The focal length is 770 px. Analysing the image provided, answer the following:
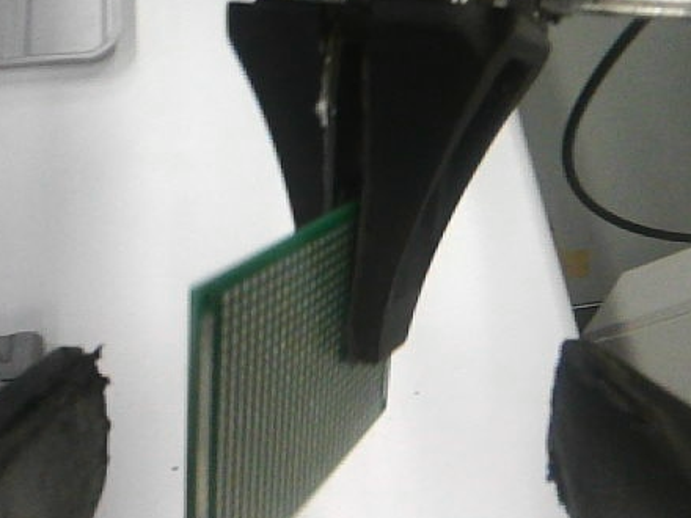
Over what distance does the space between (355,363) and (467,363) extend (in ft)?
0.556

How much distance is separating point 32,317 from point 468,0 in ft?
0.844

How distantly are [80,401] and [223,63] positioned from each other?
0.950 ft

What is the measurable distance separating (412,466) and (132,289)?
0.134 m

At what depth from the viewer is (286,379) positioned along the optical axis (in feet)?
0.424

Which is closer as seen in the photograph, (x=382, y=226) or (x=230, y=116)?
(x=382, y=226)

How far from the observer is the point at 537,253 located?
33.3 centimetres

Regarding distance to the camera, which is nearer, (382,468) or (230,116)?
(382,468)

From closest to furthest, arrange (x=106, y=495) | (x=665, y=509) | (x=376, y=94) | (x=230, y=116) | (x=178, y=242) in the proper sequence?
(x=665, y=509)
(x=376, y=94)
(x=106, y=495)
(x=178, y=242)
(x=230, y=116)

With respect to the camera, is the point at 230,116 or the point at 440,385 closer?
the point at 440,385

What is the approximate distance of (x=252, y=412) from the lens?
122 millimetres

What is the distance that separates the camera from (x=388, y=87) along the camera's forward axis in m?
0.124

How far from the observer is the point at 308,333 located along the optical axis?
5.22 inches

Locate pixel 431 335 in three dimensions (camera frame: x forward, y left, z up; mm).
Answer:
(319, -35, -31)

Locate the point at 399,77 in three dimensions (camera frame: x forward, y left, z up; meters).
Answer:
(0.123, -0.009, 0.029)

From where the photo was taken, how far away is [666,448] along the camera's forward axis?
0.082 m

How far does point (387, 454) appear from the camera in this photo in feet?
0.988

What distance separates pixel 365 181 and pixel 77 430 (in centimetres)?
6.2

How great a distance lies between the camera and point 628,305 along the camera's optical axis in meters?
0.809

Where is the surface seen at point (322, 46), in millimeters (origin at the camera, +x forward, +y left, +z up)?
(130, 4, 36)

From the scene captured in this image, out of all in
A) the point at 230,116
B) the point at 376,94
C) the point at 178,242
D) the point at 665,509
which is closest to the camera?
the point at 665,509

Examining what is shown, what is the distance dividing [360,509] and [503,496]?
54 millimetres

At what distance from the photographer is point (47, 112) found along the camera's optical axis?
0.353m
